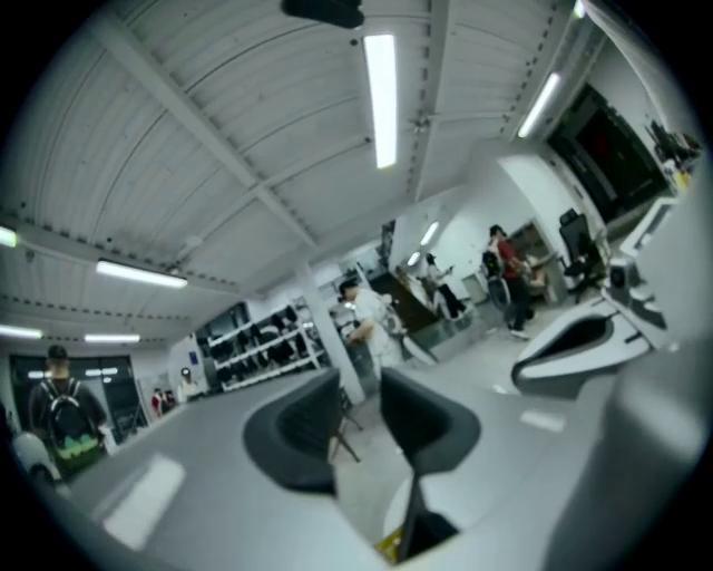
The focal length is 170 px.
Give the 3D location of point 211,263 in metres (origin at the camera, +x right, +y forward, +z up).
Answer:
(-2.277, 2.089, 0.348)

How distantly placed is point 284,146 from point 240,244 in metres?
1.541

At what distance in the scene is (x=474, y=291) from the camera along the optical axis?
11.957 ft

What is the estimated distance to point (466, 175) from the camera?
104.84 inches

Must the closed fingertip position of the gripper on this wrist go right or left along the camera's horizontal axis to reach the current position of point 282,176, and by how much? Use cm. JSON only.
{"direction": "left", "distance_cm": 82.2}

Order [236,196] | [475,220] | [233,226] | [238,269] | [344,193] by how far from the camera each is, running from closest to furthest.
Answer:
[236,196] < [233,226] < [344,193] < [238,269] < [475,220]

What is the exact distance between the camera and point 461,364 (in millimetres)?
2048

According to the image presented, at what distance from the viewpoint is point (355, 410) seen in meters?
2.098

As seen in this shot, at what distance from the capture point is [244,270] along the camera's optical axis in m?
2.721

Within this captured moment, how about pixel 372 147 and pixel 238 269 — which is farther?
pixel 238 269

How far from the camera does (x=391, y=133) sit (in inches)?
44.41

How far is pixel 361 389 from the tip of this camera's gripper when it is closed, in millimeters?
2817

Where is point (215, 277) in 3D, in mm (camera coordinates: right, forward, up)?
(-2511, 2422, 160)

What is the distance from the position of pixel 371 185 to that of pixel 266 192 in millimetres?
1506

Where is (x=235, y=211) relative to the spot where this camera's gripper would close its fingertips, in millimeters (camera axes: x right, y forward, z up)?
(-1427, 1478, 921)

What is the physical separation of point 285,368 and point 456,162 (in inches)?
170.92

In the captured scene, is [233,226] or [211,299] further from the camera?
[211,299]

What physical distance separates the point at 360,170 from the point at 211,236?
2.110 m

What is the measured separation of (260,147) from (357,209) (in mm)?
1788

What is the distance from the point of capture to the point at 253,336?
222.1 cm

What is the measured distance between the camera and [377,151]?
1.291 m

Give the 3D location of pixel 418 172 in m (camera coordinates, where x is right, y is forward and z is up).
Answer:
(0.913, 2.186, 1.739)

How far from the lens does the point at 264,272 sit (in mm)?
2928

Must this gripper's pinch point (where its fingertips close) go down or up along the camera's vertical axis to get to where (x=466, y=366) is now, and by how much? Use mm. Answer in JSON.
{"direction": "down", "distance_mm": 1036}

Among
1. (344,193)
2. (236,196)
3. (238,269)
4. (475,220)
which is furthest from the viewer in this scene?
(475,220)

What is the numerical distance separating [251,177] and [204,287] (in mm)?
2105
